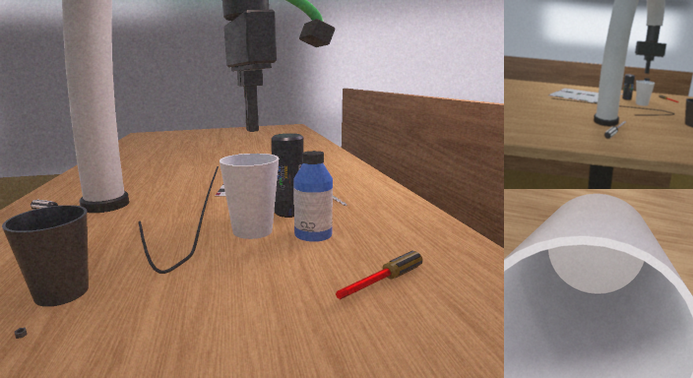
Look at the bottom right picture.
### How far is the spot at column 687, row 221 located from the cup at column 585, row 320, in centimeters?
8

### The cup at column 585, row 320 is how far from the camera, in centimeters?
27

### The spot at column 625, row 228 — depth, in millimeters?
188

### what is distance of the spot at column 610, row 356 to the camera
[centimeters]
24

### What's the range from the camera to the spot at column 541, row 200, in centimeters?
27

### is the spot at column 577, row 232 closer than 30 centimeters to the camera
Yes

